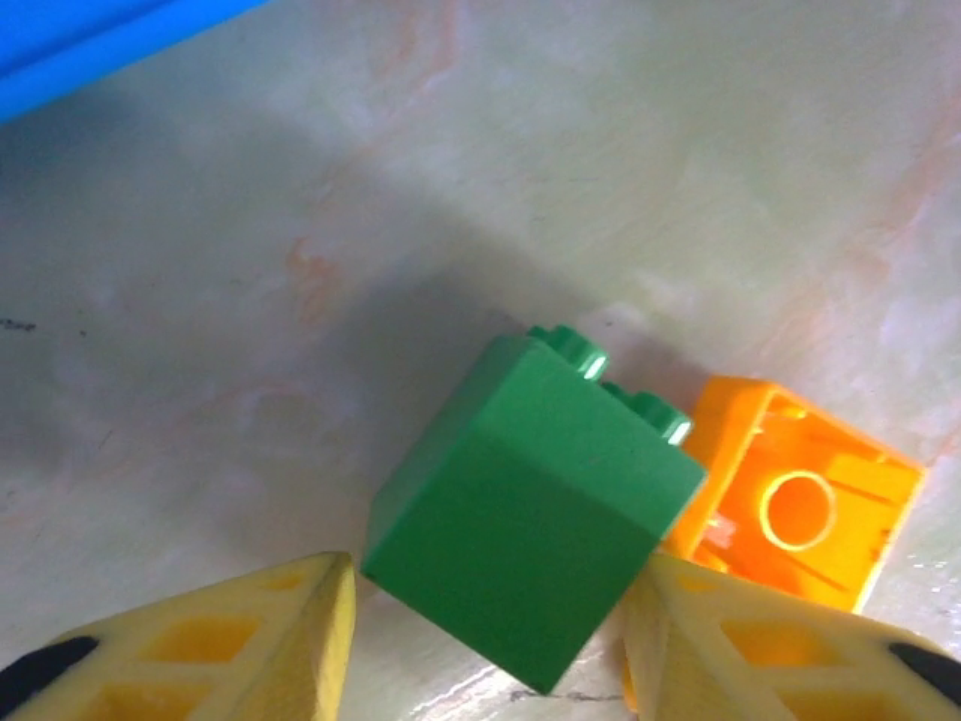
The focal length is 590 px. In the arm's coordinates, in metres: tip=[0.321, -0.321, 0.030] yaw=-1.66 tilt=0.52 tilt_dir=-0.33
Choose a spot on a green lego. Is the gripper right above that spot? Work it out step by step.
Green lego: at (545, 481)
Spot straight below the gripper: (487, 544)
Offset right in the image ≈ 0.005 m
Offset up in the image ≈ 0.013 m
Image right, in the arm's axes = (cos(yaw), sin(yaw)) = (cos(-1.66), sin(-1.66)) = (-0.089, -0.996)
Image up, in the arm's axes = (-sin(yaw), cos(yaw)) = (0.996, -0.089)
Move = offset right × image right + offset up × image up = 0.005 × (-0.089, -0.996) + 0.013 × (0.996, -0.089) = (0.013, -0.006) m
Goal = tip + move = (0.321, -0.321) + (0.013, -0.006) = (0.334, -0.327) m
Length of the move = √(0.013² + (-0.006)²) = 0.014 m
Lined up (within 0.02 m)? 0.014 < 0.02, so yes
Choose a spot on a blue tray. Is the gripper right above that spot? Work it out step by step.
Blue tray: at (57, 44)
Spot straight below the gripper: (487, 544)
Offset right in the image ≈ -0.056 m
Offset up in the image ≈ 0.068 m
Image right, in the arm's axes = (cos(yaw), sin(yaw)) = (cos(-1.66), sin(-1.66)) = (-0.089, -0.996)
Image up, in the arm's axes = (-sin(yaw), cos(yaw)) = (0.996, -0.089)
Move = offset right × image right + offset up × image up = -0.056 × (-0.089, -0.996) + 0.068 × (0.996, -0.089) = (0.073, 0.050) m
Goal = tip + move = (0.321, -0.321) + (0.073, 0.050) = (0.394, -0.271) m
Length of the move = √(0.073² + 0.050²) = 0.088 m
Lined up (within 0.02 m)? 0.088 ≥ 0.02, so no
